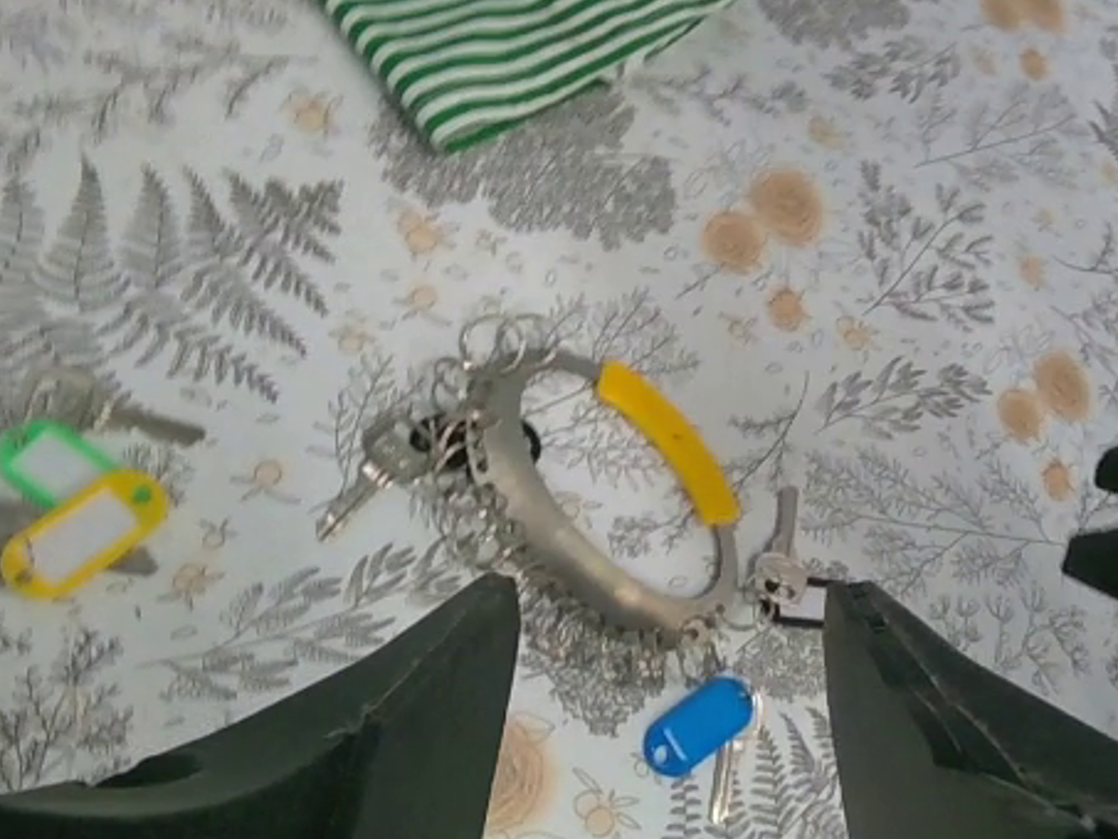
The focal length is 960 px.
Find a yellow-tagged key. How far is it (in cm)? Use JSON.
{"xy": [122, 507], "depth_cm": 29.3}
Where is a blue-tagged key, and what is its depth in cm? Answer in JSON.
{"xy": [714, 714], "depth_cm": 36.6}
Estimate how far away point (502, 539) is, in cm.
34.8
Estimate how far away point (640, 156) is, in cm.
42.3
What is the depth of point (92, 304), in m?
0.308
